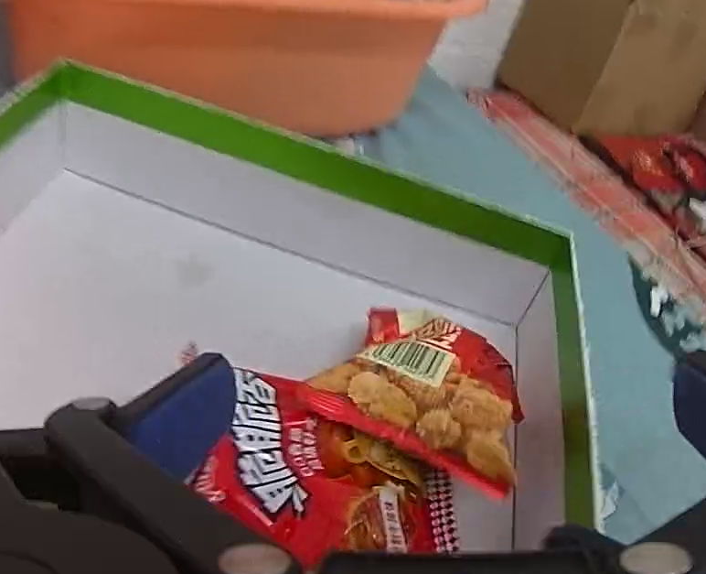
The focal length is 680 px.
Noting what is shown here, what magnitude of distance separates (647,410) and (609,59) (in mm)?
485

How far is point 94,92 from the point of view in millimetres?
325

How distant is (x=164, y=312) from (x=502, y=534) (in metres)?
0.178

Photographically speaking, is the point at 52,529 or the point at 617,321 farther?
the point at 617,321

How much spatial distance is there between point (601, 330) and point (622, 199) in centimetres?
33.6

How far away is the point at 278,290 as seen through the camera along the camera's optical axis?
34.2cm

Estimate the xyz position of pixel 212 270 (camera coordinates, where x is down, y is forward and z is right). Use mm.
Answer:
(-7, 340, -71)

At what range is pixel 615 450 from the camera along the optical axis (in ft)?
1.043

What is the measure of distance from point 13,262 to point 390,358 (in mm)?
191

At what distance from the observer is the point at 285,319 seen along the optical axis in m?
0.329

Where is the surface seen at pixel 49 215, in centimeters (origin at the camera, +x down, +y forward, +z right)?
(-3.3, 33.3, -16.1)

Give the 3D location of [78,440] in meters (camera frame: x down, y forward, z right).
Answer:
(0.023, 0.094, -0.041)

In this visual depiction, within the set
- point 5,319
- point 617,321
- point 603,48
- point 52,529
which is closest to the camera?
point 52,529

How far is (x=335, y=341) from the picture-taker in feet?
1.073

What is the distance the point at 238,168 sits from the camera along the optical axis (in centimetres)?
33.8

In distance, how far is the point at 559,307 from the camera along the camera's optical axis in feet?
0.997

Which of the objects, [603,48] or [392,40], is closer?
[392,40]

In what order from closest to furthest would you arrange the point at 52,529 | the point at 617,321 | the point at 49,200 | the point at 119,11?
the point at 52,529 → the point at 119,11 → the point at 49,200 → the point at 617,321

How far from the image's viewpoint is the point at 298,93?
0.401 meters

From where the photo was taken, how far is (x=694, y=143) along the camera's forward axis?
2.737 ft

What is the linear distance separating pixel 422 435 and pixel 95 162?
233 millimetres

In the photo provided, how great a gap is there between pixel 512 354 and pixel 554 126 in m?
0.498

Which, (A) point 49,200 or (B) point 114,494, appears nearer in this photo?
(B) point 114,494
